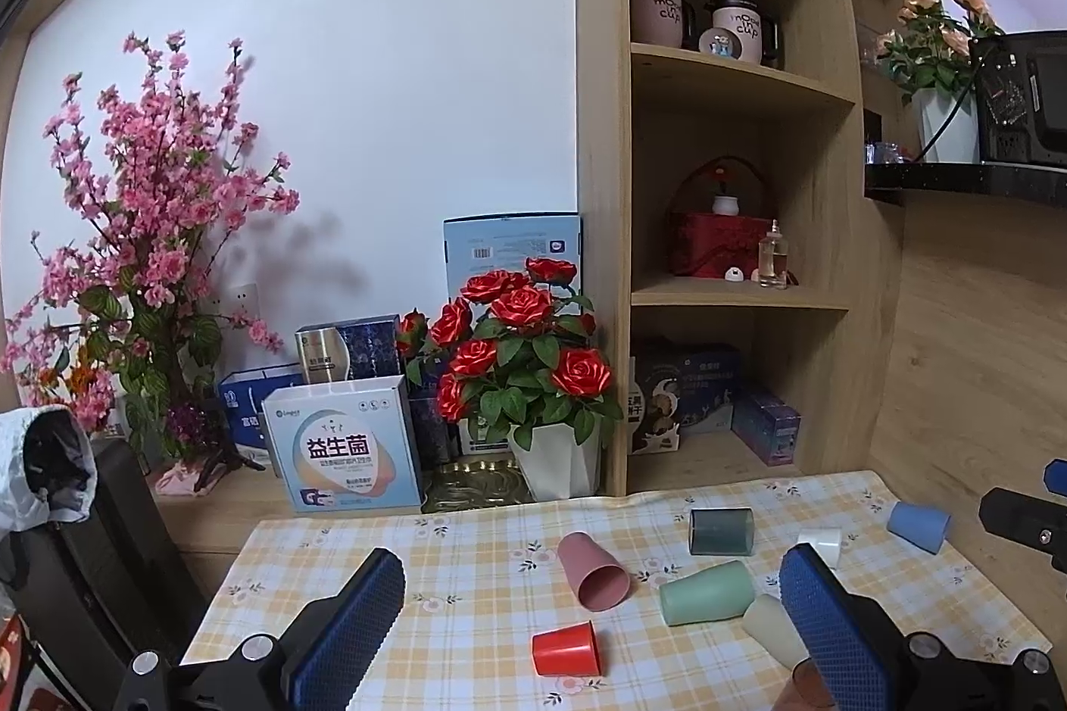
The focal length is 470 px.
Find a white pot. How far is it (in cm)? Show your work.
Location: (560, 471)
Edges: (519, 465), (599, 458)
Apparent size = √((599 − 519)² + (465 − 458)²) = 80 px
Physical size ≈ 13.4 cm
Distance from the camera = focal length × physical size / apparent size = 470 × 13.4 / 80 = 78.7 cm
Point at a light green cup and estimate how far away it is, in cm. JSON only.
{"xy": [716, 594], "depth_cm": 51.1}
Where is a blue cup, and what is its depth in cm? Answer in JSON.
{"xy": [922, 525], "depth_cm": 60.4}
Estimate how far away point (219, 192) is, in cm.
52.9
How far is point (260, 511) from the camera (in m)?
0.770
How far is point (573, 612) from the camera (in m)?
0.560
